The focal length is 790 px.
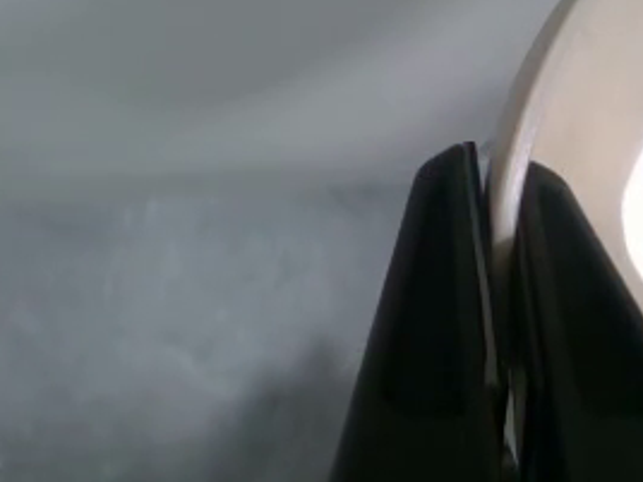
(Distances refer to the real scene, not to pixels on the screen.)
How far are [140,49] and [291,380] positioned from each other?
494 millimetres

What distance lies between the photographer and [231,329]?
781 mm

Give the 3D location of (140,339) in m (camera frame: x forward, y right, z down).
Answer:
(0.771, -0.167, 0.092)

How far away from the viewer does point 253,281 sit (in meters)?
0.788

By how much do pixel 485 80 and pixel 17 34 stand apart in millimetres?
231

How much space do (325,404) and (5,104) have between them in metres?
0.469

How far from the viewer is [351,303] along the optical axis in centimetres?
79.6

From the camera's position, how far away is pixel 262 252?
0.792 m

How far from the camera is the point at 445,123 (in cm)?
50.3

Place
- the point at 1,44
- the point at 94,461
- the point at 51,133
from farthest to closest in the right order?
the point at 94,461 > the point at 51,133 > the point at 1,44

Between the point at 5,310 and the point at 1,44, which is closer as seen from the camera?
the point at 1,44

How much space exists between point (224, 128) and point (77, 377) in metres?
0.378

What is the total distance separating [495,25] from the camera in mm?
334

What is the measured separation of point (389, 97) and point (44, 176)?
10.69 inches

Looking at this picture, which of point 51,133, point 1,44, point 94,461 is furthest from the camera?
point 94,461

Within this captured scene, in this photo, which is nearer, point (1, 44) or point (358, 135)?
point (1, 44)

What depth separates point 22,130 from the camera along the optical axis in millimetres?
458

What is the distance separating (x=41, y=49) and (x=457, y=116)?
25.4cm

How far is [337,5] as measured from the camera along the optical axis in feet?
1.007

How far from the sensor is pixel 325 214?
803 mm

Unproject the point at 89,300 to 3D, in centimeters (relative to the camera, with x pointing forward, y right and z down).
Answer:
(76.9, -21.3, 5.5)

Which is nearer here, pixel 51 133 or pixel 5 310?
pixel 51 133

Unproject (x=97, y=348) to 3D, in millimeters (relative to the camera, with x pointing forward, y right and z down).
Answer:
(766, -205, 100)
